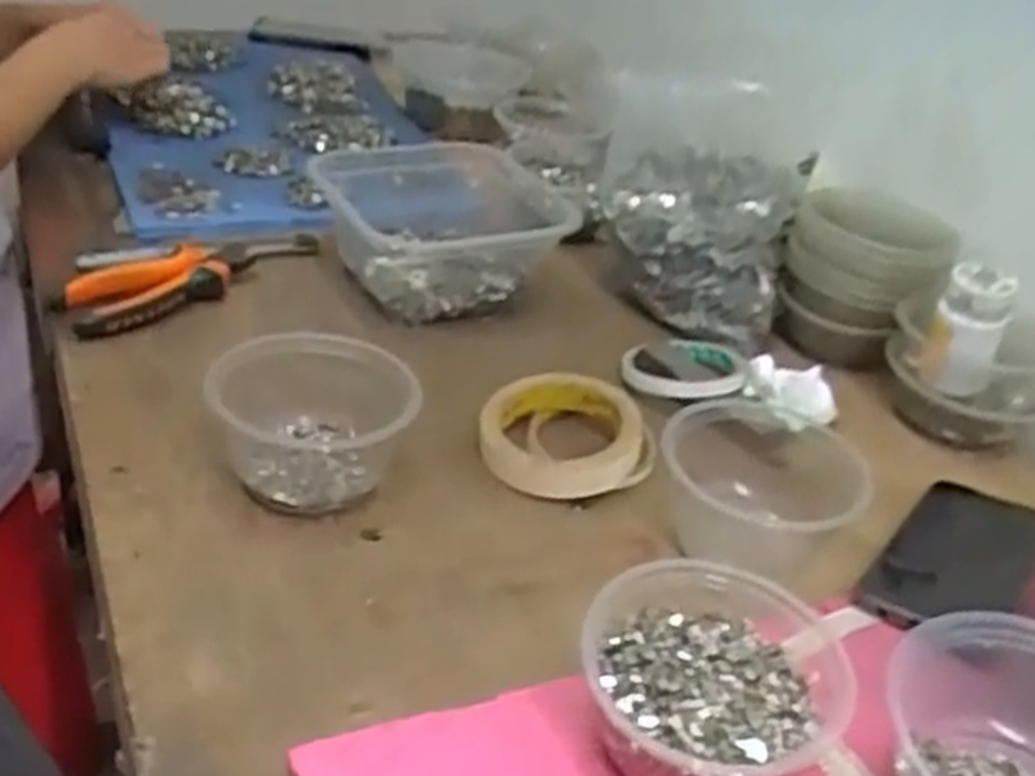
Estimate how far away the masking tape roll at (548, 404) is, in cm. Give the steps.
Opposite edges: (478, 438), (645, 438)
True span ≈ 10.5 cm
Span in the image = 645 - 478 = 167 px
Focal length ≈ 1060 px
Distance = focal length · true span / span in the image = 1060 · 10.5 / 167 = 66.6 cm
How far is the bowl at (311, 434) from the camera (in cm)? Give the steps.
Opposite edges: (203, 398), (422, 398)
True span ≈ 12.5 cm
Span in the image = 422 - 203 = 219 px
Distance = focal length · true span / span in the image = 1060 · 12.5 / 219 = 60.5 cm
